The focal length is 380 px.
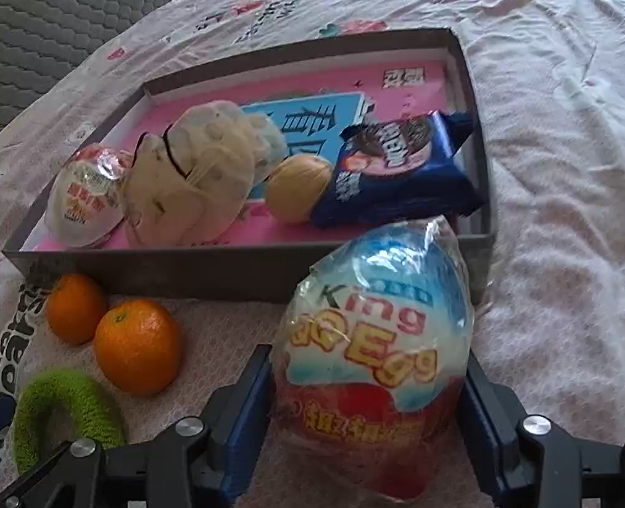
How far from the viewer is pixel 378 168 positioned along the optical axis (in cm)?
14.8

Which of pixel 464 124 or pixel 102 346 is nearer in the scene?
pixel 102 346

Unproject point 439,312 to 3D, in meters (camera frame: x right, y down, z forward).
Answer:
(0.030, 0.014, 0.086)

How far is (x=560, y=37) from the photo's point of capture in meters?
0.268

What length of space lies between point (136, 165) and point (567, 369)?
209mm

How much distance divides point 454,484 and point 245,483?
6.3 centimetres

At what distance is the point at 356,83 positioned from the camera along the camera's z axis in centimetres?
26.4

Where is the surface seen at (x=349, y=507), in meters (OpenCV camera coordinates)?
(0.009, 0.079, 0.099)

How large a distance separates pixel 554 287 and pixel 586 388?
0.046 meters

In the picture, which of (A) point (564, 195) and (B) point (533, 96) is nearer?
(A) point (564, 195)

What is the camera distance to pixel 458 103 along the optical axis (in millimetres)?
201

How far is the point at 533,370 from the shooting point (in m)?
0.109

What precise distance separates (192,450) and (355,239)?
7.0 cm

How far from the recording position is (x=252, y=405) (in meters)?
0.088

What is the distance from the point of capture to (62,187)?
192mm

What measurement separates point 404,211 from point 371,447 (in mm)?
92

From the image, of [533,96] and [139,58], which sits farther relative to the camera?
[139,58]

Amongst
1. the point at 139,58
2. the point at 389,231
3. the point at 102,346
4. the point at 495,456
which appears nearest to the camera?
the point at 495,456

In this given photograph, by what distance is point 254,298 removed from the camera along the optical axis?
159 millimetres

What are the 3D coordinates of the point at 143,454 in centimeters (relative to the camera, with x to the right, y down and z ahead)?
(-4.1, 4.6, 7.3)

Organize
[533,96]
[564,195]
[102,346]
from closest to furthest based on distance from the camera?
[102,346] < [564,195] < [533,96]

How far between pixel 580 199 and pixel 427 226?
0.367 ft

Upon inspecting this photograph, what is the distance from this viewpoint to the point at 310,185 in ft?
0.514
